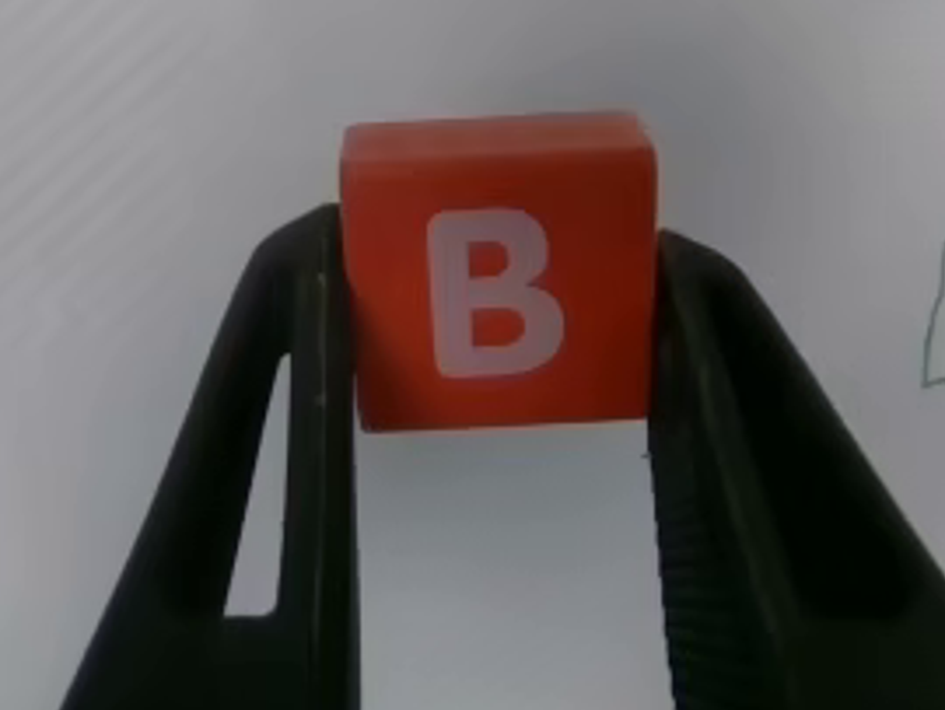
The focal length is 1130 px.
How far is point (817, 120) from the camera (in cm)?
21.7
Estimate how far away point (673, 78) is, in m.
0.212
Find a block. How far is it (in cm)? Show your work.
Location: (495, 204)
Edge pixels: (349, 279), (653, 263)
Size in the image = √((653 − 349)² + (279 − 263)²) = 304 px
True size ≈ 2.9 cm
Depth = focal length × true size ÷ size in the image = 1130 × 2.9 ÷ 304 = 10.8 cm
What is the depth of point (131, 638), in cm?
7.8
